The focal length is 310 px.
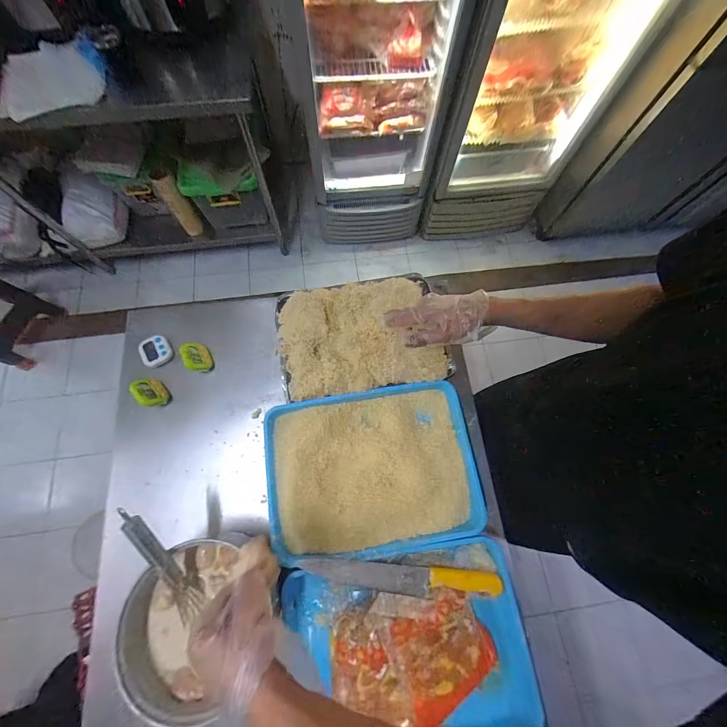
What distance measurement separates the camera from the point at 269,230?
5.342 ft

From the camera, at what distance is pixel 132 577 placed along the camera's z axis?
23.63 inches

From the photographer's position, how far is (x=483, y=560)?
23.11 inches

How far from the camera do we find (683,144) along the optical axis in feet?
4.346

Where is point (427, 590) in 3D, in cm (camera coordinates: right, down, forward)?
(11.7, 41.4, 56.9)

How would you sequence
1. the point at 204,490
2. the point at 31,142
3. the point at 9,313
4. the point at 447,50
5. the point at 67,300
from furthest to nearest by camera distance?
the point at 67,300, the point at 9,313, the point at 31,142, the point at 447,50, the point at 204,490

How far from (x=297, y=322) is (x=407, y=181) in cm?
114.2

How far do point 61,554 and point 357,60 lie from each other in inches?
87.76

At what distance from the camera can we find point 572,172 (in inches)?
56.25

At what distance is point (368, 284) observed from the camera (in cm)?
71.9

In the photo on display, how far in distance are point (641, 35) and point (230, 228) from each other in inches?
66.95

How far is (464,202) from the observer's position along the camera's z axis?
60.02 inches

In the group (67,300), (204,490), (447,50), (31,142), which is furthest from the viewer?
(67,300)

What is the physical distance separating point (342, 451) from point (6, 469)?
5.649ft

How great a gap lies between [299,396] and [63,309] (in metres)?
1.673

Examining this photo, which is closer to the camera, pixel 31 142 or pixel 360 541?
pixel 360 541

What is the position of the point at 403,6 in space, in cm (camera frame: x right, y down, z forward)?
(11.5, -104.0, 90.7)

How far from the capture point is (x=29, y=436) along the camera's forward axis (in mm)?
1425

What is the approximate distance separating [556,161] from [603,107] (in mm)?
221

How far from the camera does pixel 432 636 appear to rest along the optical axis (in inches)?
21.30

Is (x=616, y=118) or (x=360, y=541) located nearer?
(x=360, y=541)

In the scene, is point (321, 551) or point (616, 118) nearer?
point (321, 551)

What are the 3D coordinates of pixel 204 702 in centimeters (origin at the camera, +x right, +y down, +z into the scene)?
(-24.2, 51.6, 47.5)
